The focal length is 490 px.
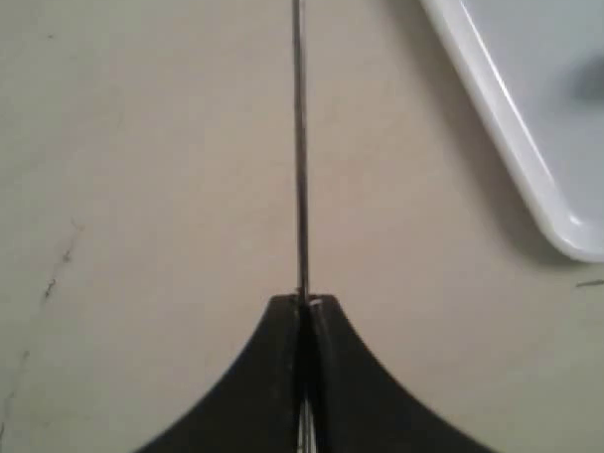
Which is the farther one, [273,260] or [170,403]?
[170,403]

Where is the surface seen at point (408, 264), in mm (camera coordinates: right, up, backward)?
(57, -20, -264)

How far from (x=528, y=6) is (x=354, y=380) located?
21.9 centimetres

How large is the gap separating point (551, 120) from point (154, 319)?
24.2 cm

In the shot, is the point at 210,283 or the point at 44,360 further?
the point at 44,360

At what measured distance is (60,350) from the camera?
0.314 m

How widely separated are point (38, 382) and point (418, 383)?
238 mm

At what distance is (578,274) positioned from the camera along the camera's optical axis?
9.87 inches

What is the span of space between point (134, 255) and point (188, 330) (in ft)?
0.179

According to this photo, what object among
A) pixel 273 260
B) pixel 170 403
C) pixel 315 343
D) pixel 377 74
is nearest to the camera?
pixel 315 343

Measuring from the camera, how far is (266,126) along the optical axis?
0.262m

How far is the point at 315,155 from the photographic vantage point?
261 millimetres

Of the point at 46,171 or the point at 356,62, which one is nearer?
the point at 356,62

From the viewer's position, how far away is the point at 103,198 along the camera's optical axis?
28.7cm

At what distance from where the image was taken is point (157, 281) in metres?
0.292

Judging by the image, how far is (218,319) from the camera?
0.952 ft

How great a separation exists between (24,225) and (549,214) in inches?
11.63

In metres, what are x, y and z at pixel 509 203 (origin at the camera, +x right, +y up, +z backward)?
(0.105, 0.012, -0.249)

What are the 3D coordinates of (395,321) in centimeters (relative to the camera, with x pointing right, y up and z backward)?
(5.1, -5.2, -27.2)

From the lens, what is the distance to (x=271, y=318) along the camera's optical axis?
10.3cm

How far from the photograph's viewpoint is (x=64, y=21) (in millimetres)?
270

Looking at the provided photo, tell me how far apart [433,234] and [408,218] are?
1.6cm

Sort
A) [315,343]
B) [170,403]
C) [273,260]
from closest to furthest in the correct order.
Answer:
[315,343] < [273,260] < [170,403]
